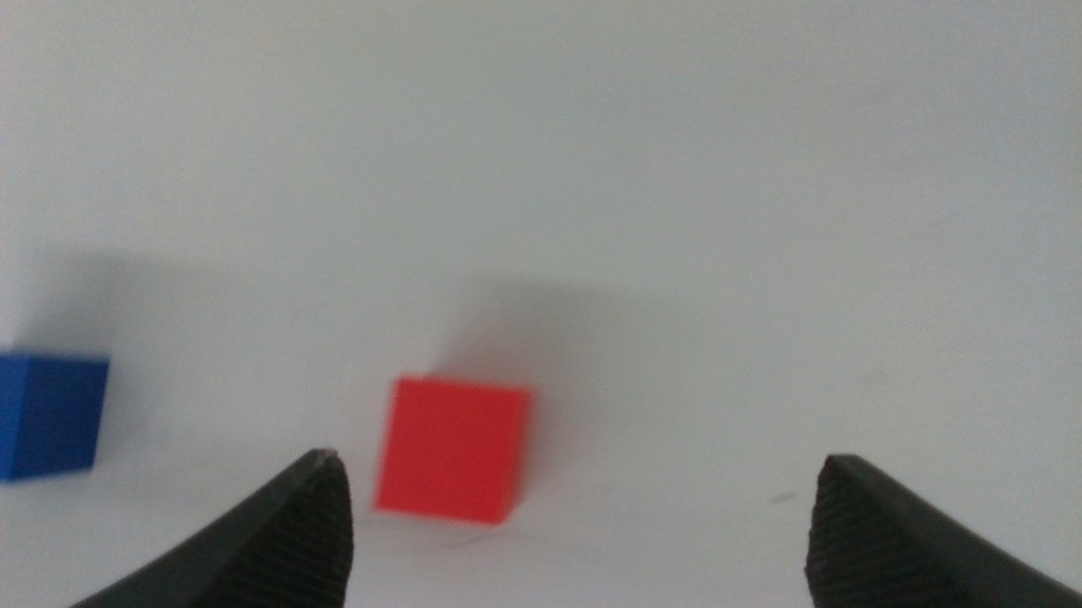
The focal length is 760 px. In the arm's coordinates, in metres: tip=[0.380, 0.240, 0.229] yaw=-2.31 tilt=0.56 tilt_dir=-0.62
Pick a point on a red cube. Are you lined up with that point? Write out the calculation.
Red cube: pixel (452, 448)
Going straight down, the gripper lands at: (593, 483)
Offset right in the image ≈ -0.047 m
Offset up in the image ≈ 0.013 m
Image right, in the arm's axes = (cos(yaw), sin(yaw)) = (cos(-2.31), sin(-2.31)) = (-0.674, -0.739)
Image up, in the arm's axes = (-sin(yaw), cos(yaw)) = (0.739, -0.674)
Move = offset right × image right + offset up × image up = -0.047 × (-0.674, -0.739) + 0.013 × (0.739, -0.674) = (0.041, 0.026) m
New position = tip + move = (0.380, 0.240) + (0.041, 0.026) = (0.421, 0.266) m
Distance to move = √(0.041² + 0.026²) = 0.049 m
Lined up (within 0.02 m)? 0.049 ≥ 0.02, so no
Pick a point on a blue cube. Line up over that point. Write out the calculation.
Blue cube: pixel (53, 414)
Going straight down, the gripper lands at: (593, 483)
Offset right in the image ≈ -0.221 m
Offset up in the image ≈ 0.029 m
Image right, in the arm's axes = (cos(yaw), sin(yaw)) = (cos(-2.31), sin(-2.31)) = (-0.674, -0.739)
Image up, in the arm's axes = (-sin(yaw), cos(yaw)) = (0.739, -0.674)
Move = offset right × image right + offset up × image up = -0.221 × (-0.674, -0.739) + 0.029 × (0.739, -0.674) = (0.170, 0.144) m
New position = tip + move = (0.380, 0.240) + (0.170, 0.144) = (0.550, 0.384) m
Distance to move = √(0.170² + 0.144²) = 0.223 m
Lined up before moving (within 0.02 m)? 0.223 ≥ 0.02, so no
